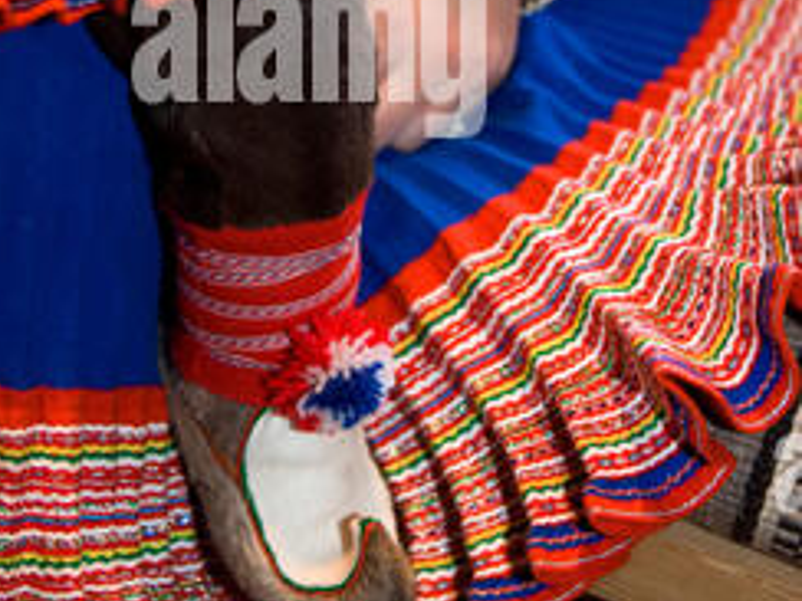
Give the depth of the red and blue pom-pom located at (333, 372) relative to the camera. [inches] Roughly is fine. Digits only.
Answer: 36
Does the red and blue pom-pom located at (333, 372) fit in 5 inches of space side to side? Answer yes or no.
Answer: yes
